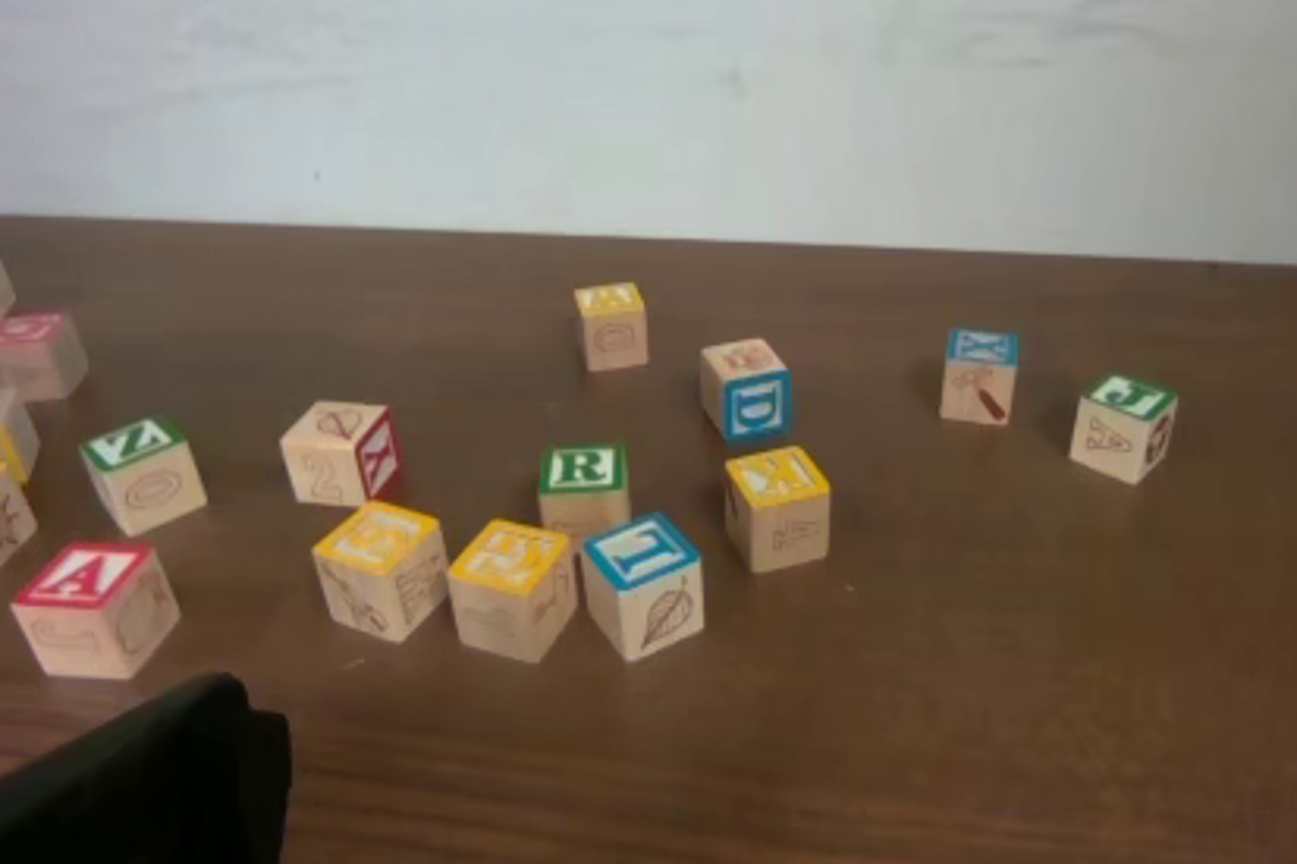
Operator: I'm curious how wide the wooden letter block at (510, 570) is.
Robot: Approximately 1.7 inches
